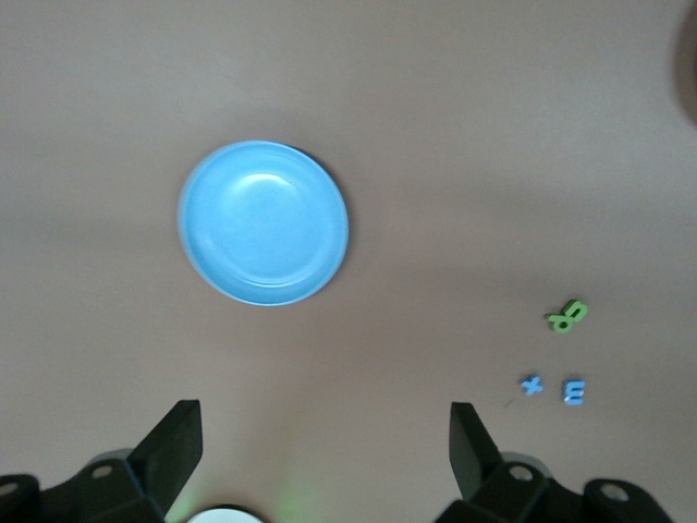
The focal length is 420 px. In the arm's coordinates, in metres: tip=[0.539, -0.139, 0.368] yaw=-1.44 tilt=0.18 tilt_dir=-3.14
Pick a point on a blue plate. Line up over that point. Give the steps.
Blue plate: pixel (265, 220)
Going straight down, the gripper lands at: (350, 236)
Offset right in the image ~ -0.104 m
Offset up in the image ~ 0.022 m
Image right, in the arm's axes = (cos(yaw), sin(yaw)) = (cos(-1.44), sin(-1.44)) = (0.130, -0.991)
Image up, in the arm's axes = (-sin(yaw), cos(yaw)) = (0.991, 0.130)
Move = offset right * image right + offset up * image up = -0.104 * (0.130, -0.991) + 0.022 * (0.991, 0.130) = (0.008, 0.106) m
Target = tip + move = (0.539, -0.139) + (0.008, 0.106) = (0.547, -0.033) m
Distance to move = sqrt(0.008**2 + 0.106**2) = 0.106 m
Already lined up (within 0.02 m)? 0.106 >= 0.02, so no
